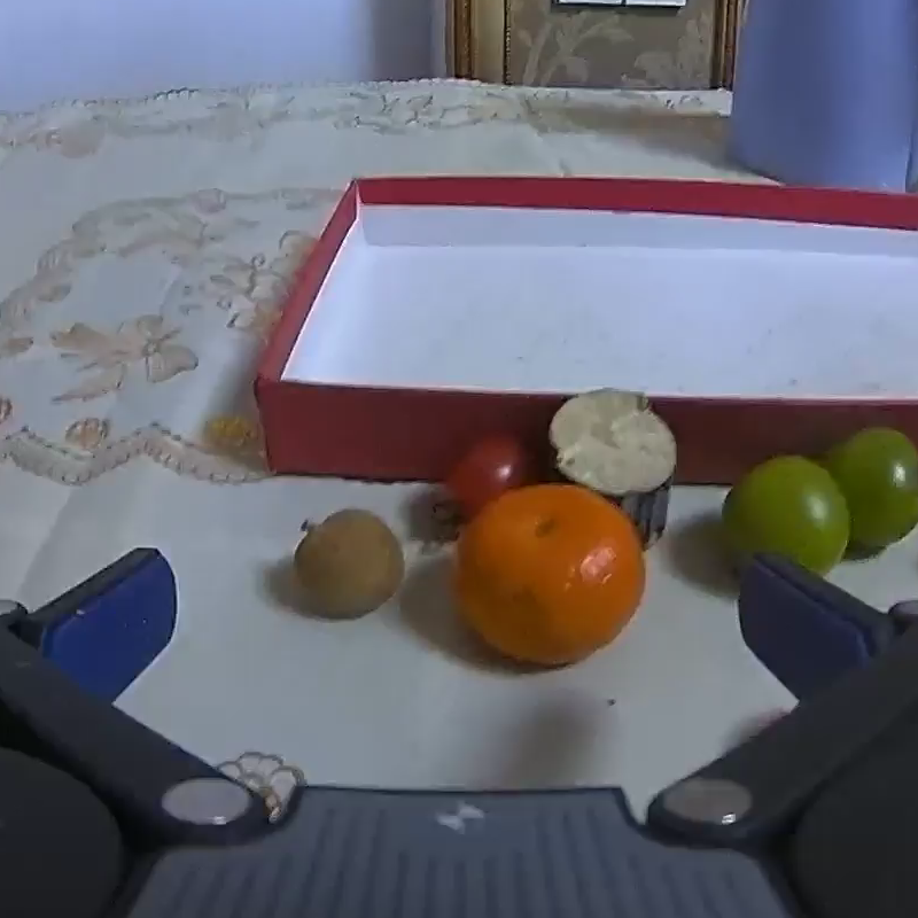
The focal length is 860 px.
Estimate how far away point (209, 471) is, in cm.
26.1
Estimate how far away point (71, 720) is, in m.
0.069
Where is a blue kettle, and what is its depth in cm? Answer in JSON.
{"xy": [842, 85], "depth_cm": 48.0}
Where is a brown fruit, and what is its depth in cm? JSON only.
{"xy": [345, 562], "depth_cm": 20.1}
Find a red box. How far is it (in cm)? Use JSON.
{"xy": [779, 319], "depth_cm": 34.9}
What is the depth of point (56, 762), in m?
0.066
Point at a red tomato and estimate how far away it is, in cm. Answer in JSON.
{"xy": [498, 464], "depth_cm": 23.1}
